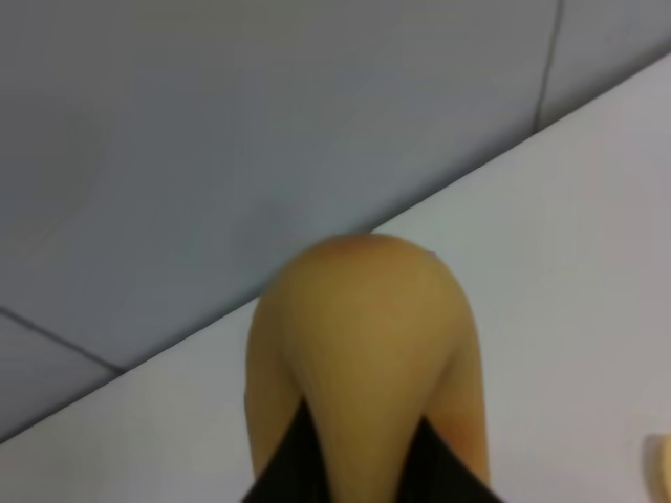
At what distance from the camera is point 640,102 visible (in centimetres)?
49.1

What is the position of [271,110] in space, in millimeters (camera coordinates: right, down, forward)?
(-33, -68, 297)

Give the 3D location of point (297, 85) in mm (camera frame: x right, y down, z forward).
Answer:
(-20, -78, 294)

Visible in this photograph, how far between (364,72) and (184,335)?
0.23m

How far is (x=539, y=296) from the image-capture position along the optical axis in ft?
1.41

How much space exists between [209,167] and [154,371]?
18.0 cm

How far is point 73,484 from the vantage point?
400 mm

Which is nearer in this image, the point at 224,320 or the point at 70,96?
the point at 70,96

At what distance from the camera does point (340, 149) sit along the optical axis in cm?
35.8

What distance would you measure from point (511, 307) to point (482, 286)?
23 millimetres

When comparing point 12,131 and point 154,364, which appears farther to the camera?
point 154,364

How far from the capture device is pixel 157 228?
32.7 centimetres

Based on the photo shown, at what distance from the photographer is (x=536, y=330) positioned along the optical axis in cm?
41.9

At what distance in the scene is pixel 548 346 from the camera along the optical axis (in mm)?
415

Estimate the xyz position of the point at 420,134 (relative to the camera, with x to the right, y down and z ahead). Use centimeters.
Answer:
(5.0, -7.5, 39.6)

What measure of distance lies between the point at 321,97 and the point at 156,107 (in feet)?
0.28

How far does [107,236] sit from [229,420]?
0.516 ft

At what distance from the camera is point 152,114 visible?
0.26 m

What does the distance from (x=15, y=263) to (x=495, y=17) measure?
0.878 ft

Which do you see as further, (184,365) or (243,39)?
(184,365)

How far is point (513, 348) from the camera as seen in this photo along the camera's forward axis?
1.364 feet
